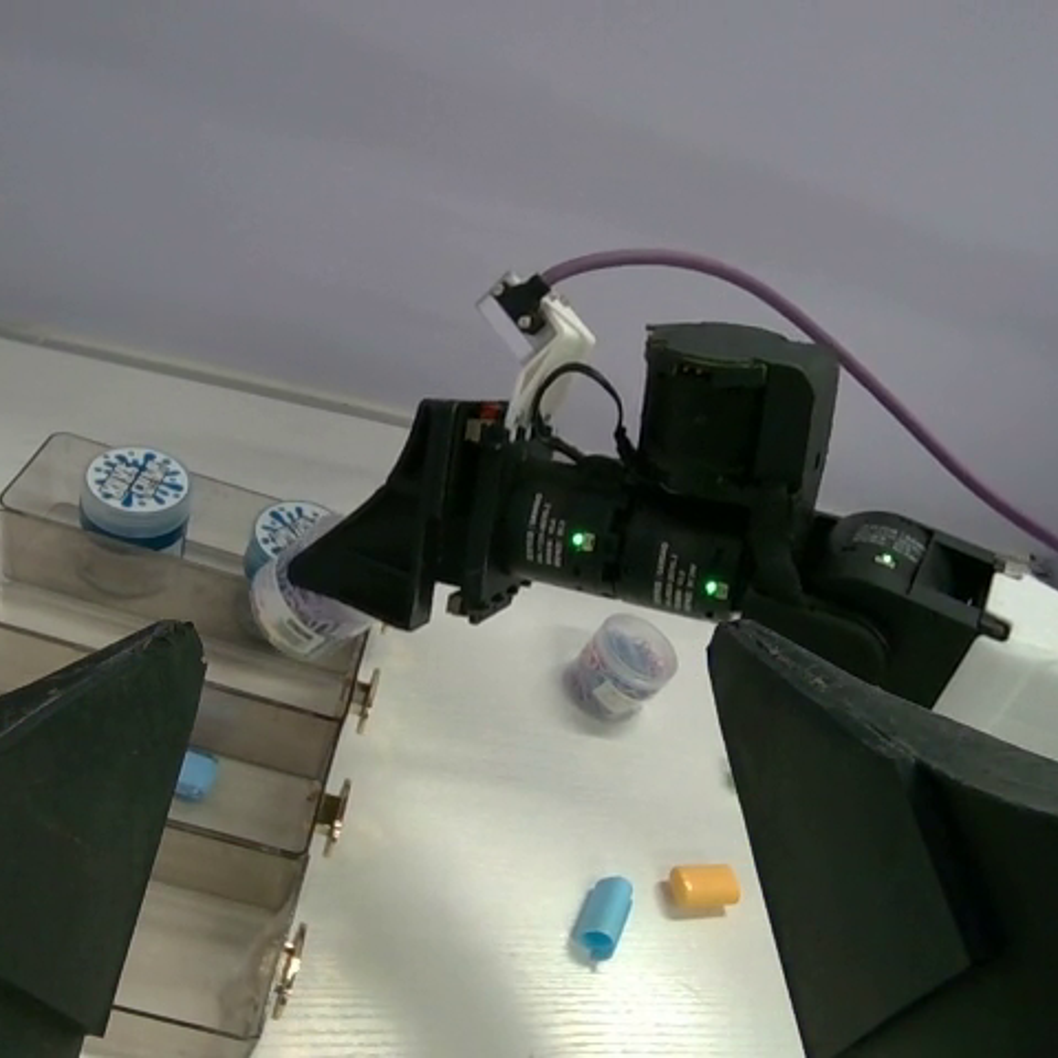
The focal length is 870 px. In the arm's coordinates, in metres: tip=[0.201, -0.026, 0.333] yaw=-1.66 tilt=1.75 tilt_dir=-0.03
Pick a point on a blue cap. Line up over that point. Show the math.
Blue cap: at (605, 913)
Spot straight below the gripper: below the image
Error right in the image ≈ 0.174 m
Error up in the image ≈ 0.124 m
Image right, in the arm's axes = (cos(yaw), sin(yaw)) = (cos(-1.66), sin(-1.66)) = (-0.089, -0.996)
Image up, in the arm's axes = (-sin(yaw), cos(yaw)) = (0.996, -0.089)
Move = error right × image right + error up × image up = 0.174 × (-0.089, -0.996) + 0.124 × (0.996, -0.089) = (0.108, -0.184) m
Target = tip + move = (0.201, -0.026) + (0.108, -0.184) = (0.309, -0.210) m
Distance to move = √(0.108² + (-0.184)²) = 0.213 m
Lined up to begin with (within 0.02 m)? 0.213 ≥ 0.02, so no
